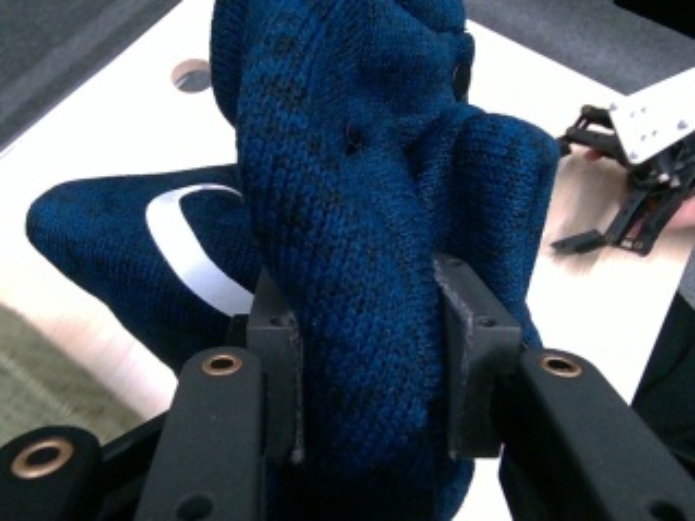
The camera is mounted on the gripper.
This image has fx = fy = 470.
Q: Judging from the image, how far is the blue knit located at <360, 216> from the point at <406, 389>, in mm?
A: roughly 29 millimetres
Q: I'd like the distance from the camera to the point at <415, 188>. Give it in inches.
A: roughly 3.8 inches
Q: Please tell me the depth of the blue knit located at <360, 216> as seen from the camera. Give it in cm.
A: roughly 7.8 centimetres
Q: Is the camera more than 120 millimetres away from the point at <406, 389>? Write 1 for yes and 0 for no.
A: 0
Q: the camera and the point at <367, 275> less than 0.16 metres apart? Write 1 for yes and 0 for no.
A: 1
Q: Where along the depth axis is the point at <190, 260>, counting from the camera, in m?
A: roughly 0.102 metres
